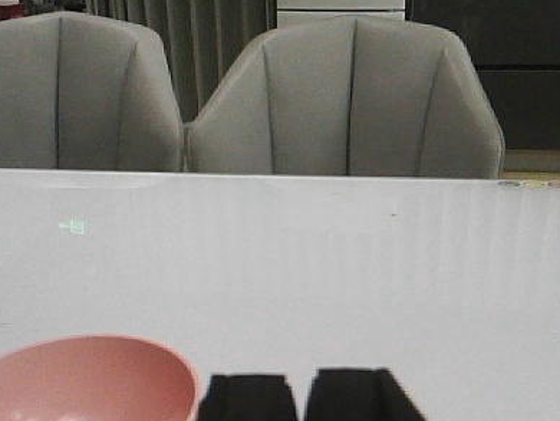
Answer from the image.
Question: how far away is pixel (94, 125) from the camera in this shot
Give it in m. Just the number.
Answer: 1.214

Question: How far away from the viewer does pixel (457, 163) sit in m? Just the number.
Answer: 1.061

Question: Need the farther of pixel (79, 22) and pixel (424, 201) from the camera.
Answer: pixel (79, 22)

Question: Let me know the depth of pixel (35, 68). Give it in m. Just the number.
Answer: 1.238

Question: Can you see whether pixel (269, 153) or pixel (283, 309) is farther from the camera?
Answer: pixel (269, 153)

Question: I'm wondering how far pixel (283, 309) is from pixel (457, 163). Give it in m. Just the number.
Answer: 0.580

